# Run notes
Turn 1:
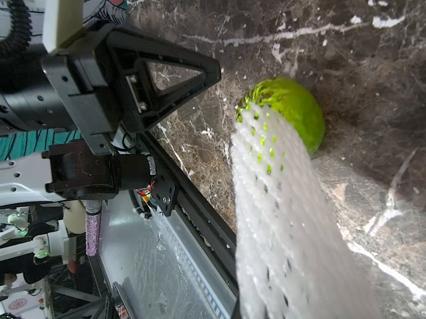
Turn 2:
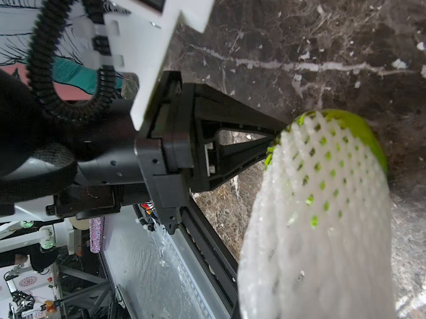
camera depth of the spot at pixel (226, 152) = 19.2 cm
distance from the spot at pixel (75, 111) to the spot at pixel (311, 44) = 17.7 cm
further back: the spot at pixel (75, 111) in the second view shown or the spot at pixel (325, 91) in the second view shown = The spot at pixel (325, 91) in the second view shown
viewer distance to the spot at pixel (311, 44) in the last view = 18.3 cm
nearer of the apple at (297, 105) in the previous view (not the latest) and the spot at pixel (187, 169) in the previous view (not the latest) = The apple at (297, 105) in the previous view (not the latest)
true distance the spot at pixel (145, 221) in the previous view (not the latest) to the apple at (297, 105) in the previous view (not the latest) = 44.1 cm
